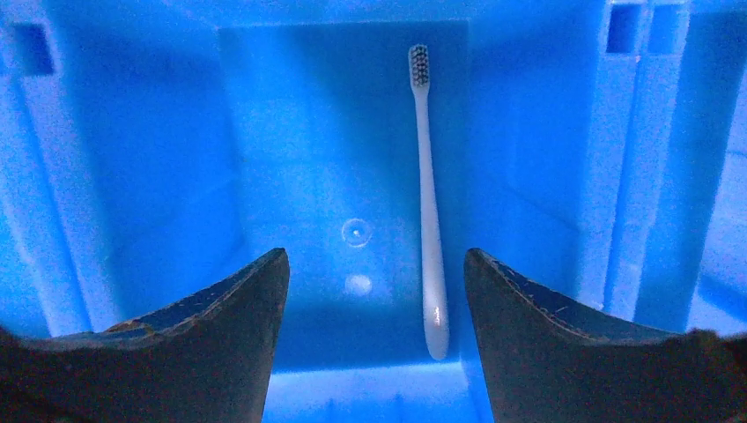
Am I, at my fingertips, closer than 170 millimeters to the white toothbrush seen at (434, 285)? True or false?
true
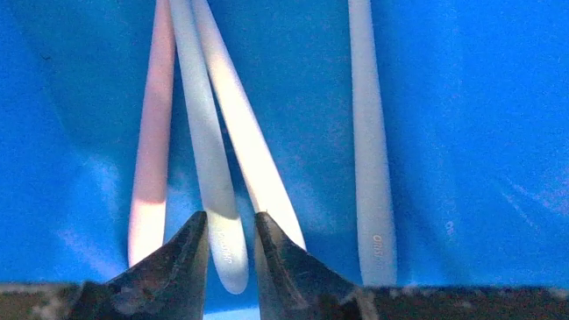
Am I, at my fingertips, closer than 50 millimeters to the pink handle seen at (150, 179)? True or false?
true
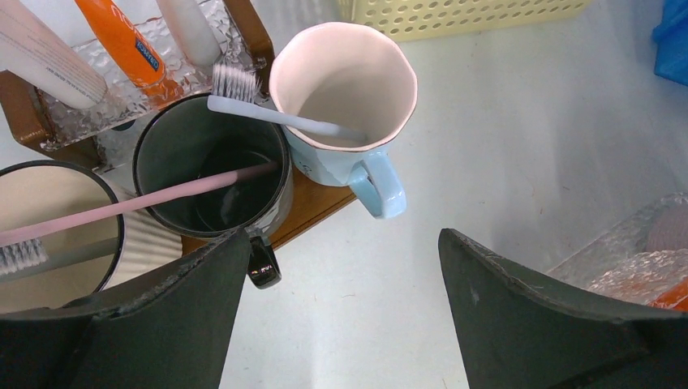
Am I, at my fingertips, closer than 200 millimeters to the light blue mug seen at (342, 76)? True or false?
true
